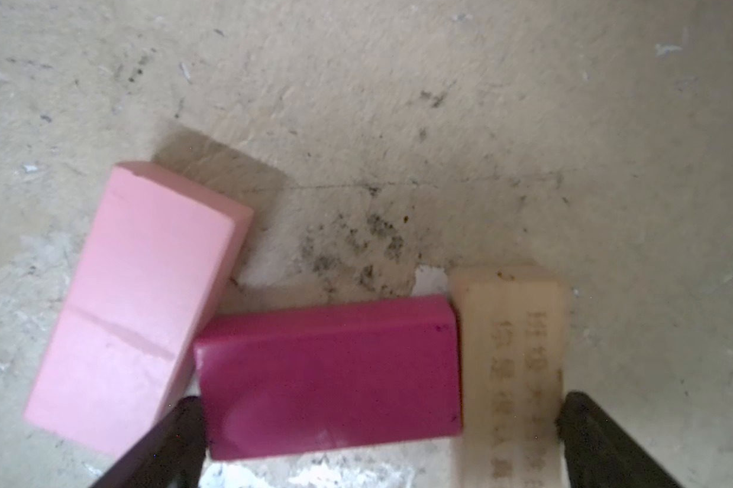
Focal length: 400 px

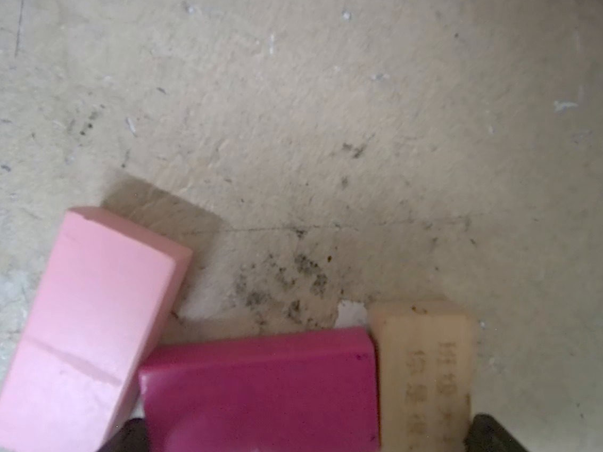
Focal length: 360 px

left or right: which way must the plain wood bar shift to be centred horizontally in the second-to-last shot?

left

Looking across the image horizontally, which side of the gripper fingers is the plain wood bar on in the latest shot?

right

